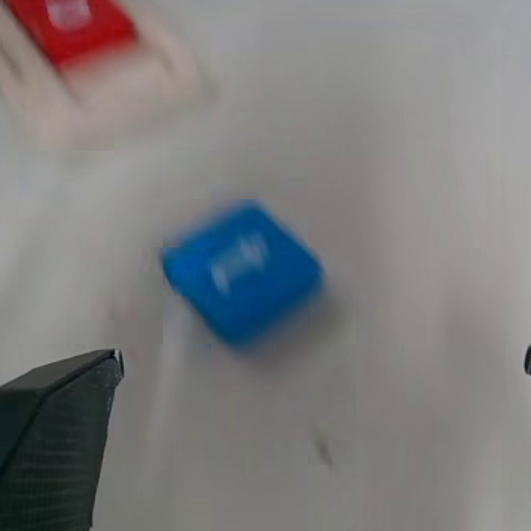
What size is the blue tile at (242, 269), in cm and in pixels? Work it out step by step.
Real span ≈ 3.3 cm
Endpoints: (195, 307), (288, 233)
Span in pixels = √((288 − 195)² + (307 − 233)²) = 119 px
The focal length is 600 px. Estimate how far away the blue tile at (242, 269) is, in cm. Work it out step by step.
Distance from the camera = focal length × real span ÷ span in pixels = 600 × 3.3 ÷ 119 = 16.6 cm
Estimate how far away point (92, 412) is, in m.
0.091
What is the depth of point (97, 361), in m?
0.096
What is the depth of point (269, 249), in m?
0.164
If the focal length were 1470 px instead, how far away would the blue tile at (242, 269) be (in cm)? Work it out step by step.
Distance from the camera = focal length × real span ÷ span in pixels = 1470 × 3.3 ÷ 119 = 40.8 cm
